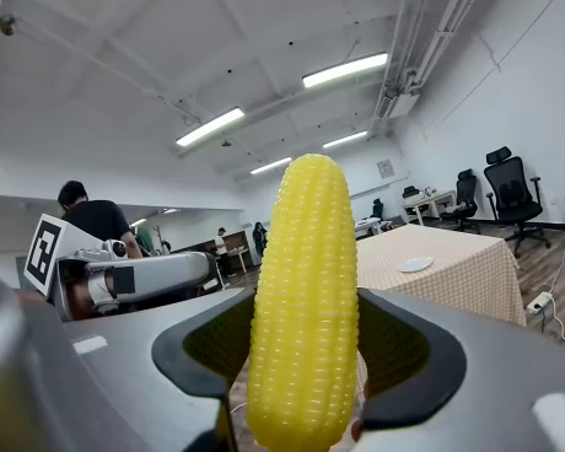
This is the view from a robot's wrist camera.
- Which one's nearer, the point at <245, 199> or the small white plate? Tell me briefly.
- It's the small white plate.
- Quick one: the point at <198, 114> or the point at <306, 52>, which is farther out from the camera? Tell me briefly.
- The point at <198, 114>, it's more distant.
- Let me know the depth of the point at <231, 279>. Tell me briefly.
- Approximately 5.37 m.
